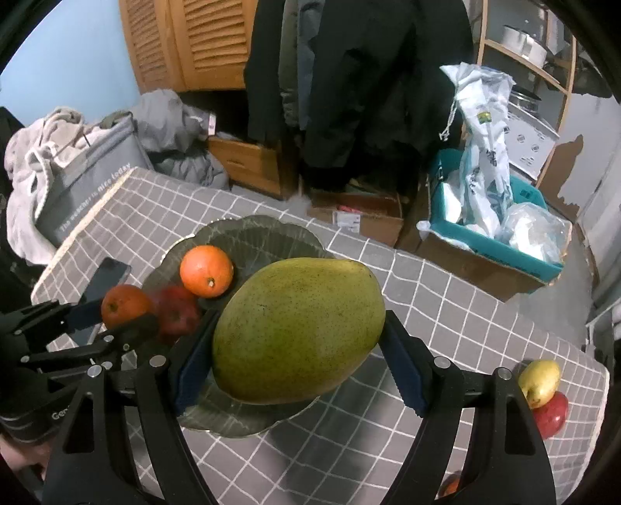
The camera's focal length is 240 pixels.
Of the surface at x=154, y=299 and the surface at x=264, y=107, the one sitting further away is the surface at x=264, y=107.
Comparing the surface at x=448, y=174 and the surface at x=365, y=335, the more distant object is the surface at x=448, y=174.
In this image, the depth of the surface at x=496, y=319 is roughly 8.8 inches.
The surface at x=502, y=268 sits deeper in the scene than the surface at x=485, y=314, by 4.9 inches.
